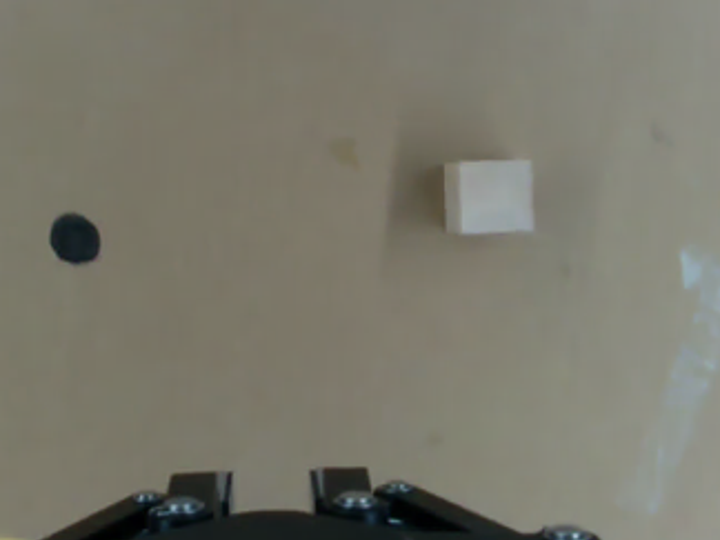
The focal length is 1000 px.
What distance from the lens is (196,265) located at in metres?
0.434

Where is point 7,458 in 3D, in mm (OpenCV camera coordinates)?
(-154, 83, 434)

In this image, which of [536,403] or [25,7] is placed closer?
[25,7]

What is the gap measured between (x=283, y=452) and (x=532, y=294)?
130mm

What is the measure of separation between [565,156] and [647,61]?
0.054 meters

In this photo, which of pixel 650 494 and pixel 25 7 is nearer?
pixel 25 7

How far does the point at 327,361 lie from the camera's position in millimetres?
444

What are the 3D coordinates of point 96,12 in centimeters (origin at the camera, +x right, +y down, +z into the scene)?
(-11.3, -11.1, 42.1)

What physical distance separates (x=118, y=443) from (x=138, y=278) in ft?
0.240

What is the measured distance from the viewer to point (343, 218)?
439 millimetres

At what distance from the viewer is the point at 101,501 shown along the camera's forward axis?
1.443 ft

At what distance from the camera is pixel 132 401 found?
437 millimetres

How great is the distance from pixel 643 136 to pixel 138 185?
0.221m

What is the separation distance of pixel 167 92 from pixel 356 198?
0.094m

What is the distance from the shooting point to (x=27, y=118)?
421 millimetres

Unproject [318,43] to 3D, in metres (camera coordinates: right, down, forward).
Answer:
(-0.018, -0.098, 0.431)

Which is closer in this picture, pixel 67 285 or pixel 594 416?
pixel 67 285

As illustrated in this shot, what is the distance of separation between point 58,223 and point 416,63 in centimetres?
17.0

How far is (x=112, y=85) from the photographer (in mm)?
424

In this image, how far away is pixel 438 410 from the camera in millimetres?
451

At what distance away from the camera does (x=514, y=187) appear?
1.389 ft
